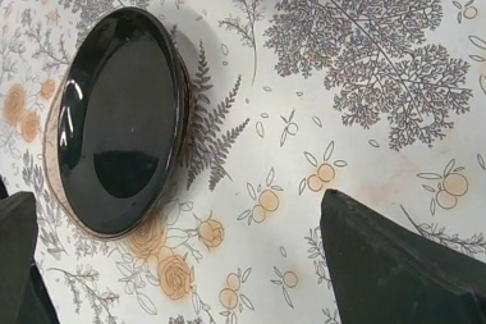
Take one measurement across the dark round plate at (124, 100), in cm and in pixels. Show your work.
Real size ≈ 14.8 cm
Opposite edges: (98, 235), (143, 10)
Size in pixels = √((143 − 98)² + (235 − 10)²) = 229 px
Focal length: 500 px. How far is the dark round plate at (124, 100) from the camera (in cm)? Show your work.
Distance = focal length × real size ÷ size in pixels = 500 × 14.8 ÷ 229 = 32.3 cm
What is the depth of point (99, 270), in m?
0.362
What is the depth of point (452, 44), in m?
0.226
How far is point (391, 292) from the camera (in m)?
0.099
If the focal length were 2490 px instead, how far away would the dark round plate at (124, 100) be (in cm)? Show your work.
Distance = focal length × real size ÷ size in pixels = 2490 × 14.8 ÷ 229 = 160.9 cm
